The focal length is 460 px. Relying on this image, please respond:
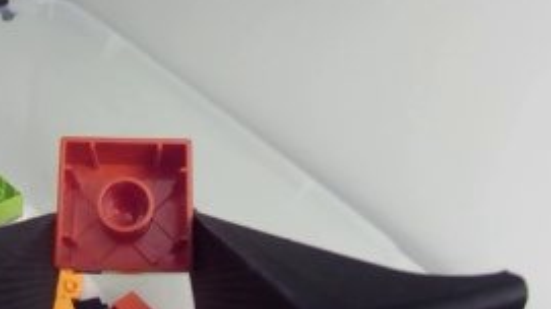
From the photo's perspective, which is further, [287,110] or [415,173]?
[287,110]

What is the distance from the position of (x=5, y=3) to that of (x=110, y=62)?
78 mm

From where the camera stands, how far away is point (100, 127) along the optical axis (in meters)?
0.281

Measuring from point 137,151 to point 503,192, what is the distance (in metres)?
0.421

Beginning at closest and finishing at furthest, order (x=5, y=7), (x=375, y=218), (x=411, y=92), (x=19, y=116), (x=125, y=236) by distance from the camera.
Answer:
(x=125, y=236) < (x=5, y=7) < (x=19, y=116) < (x=411, y=92) < (x=375, y=218)

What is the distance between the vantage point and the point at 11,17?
0.804ft

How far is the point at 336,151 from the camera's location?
50.9 centimetres

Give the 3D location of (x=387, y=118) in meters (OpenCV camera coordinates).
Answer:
(0.116, -0.033, 0.464)

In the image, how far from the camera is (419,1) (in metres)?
0.399

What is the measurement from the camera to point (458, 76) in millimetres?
411

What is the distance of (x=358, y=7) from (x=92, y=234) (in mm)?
388

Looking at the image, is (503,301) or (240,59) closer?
(503,301)

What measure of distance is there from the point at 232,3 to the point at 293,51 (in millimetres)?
89

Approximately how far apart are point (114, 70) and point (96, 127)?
0.046 m

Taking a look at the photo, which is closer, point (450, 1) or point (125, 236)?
point (125, 236)

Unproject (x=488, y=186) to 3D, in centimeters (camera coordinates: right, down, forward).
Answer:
(22.0, 3.6, 43.4)

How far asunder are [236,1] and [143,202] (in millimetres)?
428

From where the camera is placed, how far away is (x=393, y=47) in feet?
1.415

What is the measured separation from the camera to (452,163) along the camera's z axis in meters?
0.446

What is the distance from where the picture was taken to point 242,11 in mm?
493

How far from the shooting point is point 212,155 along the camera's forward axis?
49.2 cm

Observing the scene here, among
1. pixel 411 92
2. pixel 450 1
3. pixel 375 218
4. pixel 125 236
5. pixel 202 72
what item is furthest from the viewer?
pixel 202 72

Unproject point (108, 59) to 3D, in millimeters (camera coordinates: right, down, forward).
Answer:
(-98, -56, 258)
